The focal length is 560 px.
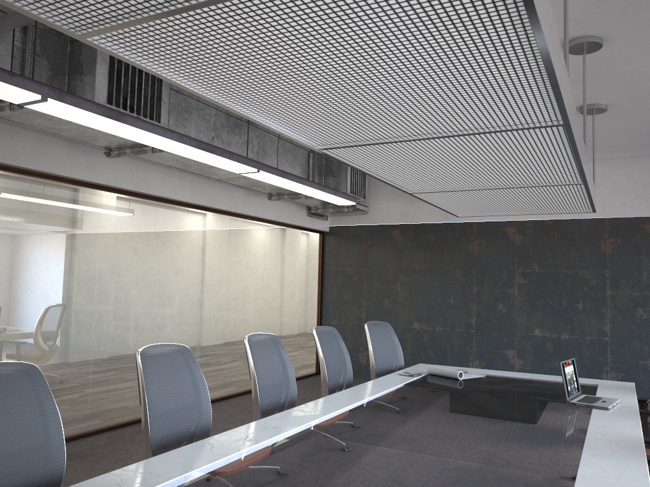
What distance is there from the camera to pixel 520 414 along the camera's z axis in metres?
3.48

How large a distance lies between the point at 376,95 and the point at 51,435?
76.6 inches

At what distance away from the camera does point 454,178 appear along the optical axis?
4.11m

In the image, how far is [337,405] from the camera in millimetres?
3579

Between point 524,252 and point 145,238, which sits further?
point 524,252

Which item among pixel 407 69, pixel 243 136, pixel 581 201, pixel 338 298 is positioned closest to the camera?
pixel 407 69

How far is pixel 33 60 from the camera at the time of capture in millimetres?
3062

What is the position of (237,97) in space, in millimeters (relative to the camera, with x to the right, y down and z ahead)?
(-381, -635, 2441)

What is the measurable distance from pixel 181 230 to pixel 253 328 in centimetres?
198

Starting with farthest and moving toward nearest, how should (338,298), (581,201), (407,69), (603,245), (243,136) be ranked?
1. (338,298)
2. (603,245)
3. (243,136)
4. (581,201)
5. (407,69)

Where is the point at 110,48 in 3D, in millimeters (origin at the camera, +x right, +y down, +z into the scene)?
(-735, -670, 1931)

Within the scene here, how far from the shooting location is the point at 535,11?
1582 millimetres

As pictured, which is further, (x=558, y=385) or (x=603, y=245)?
(x=603, y=245)

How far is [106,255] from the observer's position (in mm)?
5647

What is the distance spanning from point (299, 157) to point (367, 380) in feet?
13.3

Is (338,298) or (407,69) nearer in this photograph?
(407,69)

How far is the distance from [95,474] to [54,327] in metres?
1.44

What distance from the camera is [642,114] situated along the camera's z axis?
19.0 ft

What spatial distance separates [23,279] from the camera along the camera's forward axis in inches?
191

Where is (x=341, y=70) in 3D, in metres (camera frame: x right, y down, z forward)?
(0.06, -0.65, 2.10)

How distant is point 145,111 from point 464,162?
7.89 ft

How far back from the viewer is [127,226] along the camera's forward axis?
5.90m

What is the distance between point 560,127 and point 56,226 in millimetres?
4353
